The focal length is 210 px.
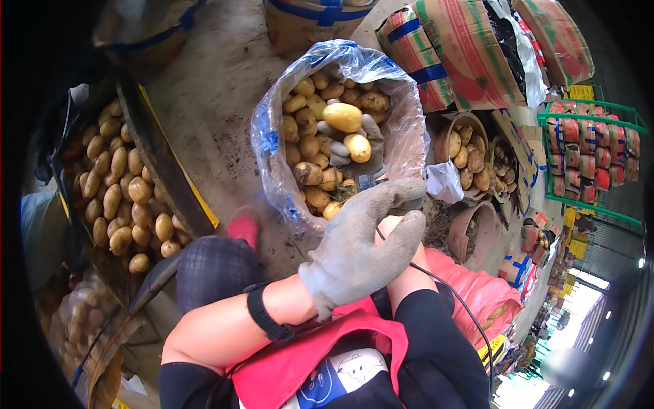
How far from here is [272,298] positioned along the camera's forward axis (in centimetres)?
18.0

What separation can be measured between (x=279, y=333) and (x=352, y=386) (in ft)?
0.35

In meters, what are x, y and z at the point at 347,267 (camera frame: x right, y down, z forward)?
(0.005, 0.042, 0.169)

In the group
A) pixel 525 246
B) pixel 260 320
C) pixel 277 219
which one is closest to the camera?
pixel 260 320

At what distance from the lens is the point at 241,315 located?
0.17m

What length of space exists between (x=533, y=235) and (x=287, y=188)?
2225 millimetres

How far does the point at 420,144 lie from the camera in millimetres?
520

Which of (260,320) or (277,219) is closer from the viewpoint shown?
(260,320)

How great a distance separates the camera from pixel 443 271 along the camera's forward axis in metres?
0.78

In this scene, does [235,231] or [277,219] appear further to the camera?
[277,219]

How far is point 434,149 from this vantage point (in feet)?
2.78

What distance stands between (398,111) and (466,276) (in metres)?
0.68

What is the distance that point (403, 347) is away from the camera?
0.20 meters

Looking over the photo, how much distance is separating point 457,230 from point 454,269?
0.23m

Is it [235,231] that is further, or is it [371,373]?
[235,231]

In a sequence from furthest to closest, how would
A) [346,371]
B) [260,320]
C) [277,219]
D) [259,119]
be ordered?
1. [277,219]
2. [259,119]
3. [346,371]
4. [260,320]

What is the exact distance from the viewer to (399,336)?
205mm

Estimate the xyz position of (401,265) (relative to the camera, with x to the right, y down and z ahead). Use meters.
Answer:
(0.052, 0.043, 0.172)

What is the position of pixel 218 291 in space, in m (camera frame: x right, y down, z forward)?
(-0.146, 0.091, 0.209)

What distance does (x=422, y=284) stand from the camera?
0.32m

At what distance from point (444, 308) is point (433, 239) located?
29.56 inches

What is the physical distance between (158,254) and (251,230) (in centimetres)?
31.6

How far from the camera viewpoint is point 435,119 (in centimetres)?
79.2
